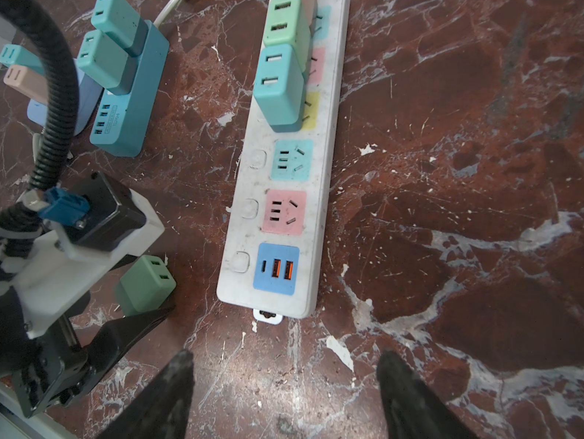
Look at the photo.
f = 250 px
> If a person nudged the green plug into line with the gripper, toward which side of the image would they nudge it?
Right
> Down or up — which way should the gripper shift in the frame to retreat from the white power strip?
Down
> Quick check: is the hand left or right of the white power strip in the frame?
Left
